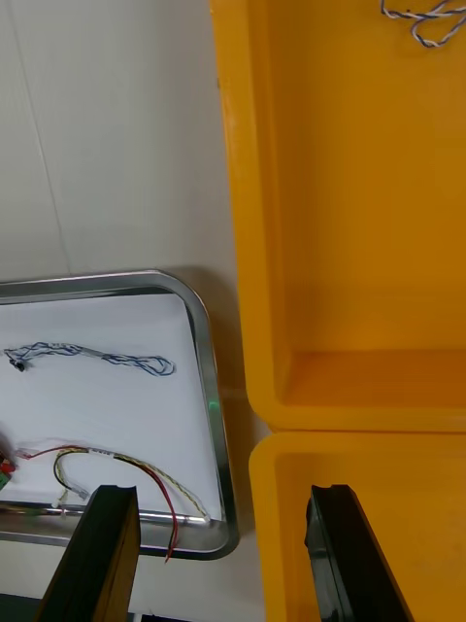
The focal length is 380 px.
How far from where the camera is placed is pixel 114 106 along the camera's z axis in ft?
0.823

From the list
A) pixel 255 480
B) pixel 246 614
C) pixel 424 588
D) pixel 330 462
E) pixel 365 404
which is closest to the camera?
pixel 365 404

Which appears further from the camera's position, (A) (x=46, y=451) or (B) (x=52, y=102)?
(A) (x=46, y=451)

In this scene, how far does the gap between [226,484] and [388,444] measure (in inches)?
5.38

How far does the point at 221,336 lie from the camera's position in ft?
0.958

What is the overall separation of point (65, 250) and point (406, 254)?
0.796ft

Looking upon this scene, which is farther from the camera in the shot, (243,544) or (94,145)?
(243,544)

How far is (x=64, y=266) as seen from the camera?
296 millimetres

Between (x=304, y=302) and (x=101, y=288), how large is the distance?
0.471ft

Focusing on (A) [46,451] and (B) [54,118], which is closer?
(B) [54,118]

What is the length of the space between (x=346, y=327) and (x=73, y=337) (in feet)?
0.703

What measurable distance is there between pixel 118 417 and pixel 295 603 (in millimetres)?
251

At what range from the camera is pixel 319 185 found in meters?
0.242

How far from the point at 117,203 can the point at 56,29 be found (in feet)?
0.367

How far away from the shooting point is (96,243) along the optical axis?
0.286 metres

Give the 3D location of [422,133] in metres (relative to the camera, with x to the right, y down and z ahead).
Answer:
(0.116, -0.103, 0.221)

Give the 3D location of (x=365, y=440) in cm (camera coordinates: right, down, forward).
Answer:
(8.2, 7.5, 22.1)

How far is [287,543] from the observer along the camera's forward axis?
0.960 ft

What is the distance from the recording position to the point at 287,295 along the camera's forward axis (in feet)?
0.880

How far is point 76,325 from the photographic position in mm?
309

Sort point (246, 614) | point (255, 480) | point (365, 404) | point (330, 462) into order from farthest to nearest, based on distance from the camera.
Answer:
point (246, 614), point (330, 462), point (255, 480), point (365, 404)

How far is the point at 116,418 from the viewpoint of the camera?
1.090 ft

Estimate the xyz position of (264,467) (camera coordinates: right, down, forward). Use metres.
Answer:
(0.025, 0.099, 0.240)
